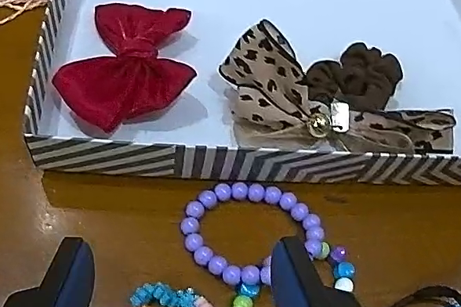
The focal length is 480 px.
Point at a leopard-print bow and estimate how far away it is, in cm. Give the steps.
Pixel: (272, 99)
Edges: (225, 60), (411, 153)
Apparent span = √((411 − 225)² + (153 − 60)²) = 208 px
True span ≈ 11.8 cm
Depth = focal length × true span / apparent span = 480 × 11.8 / 208 = 27.2 cm
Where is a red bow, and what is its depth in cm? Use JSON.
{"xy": [125, 85], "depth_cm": 26.9}
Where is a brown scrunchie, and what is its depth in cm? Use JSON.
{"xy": [368, 75], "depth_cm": 28.6}
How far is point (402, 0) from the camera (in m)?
0.37
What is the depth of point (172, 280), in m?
0.23
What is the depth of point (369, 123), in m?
0.26
